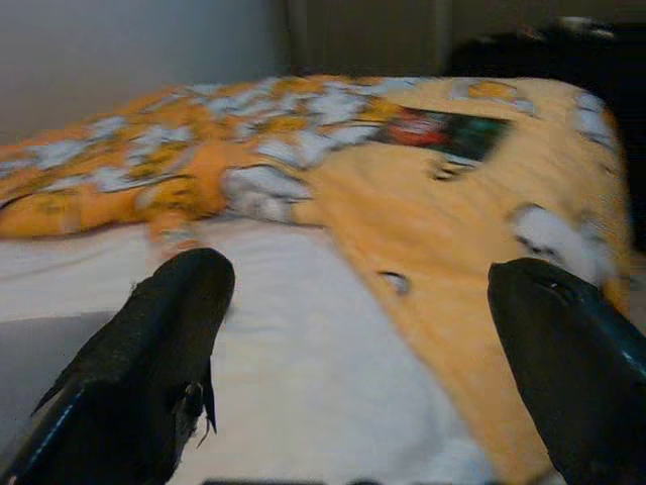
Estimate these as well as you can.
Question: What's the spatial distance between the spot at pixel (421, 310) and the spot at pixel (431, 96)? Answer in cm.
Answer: 58.1 centimetres

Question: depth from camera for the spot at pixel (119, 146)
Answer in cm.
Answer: 88.9 centimetres

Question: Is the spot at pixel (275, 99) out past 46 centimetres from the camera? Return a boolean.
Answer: true

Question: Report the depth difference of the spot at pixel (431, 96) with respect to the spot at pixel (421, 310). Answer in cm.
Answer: 44.4 centimetres

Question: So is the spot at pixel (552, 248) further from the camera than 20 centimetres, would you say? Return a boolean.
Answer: true

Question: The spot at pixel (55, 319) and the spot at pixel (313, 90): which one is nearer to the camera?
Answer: the spot at pixel (55, 319)

